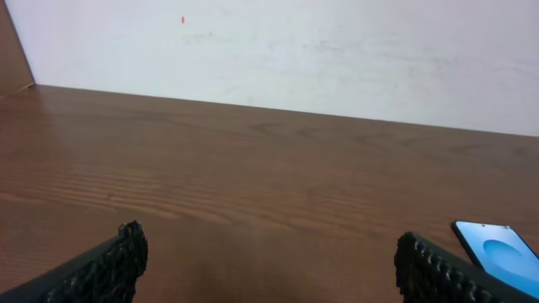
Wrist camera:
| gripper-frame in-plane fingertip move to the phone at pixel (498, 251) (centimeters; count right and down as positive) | (+26.0, +16.5) |
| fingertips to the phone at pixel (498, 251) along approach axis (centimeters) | 15.8 |
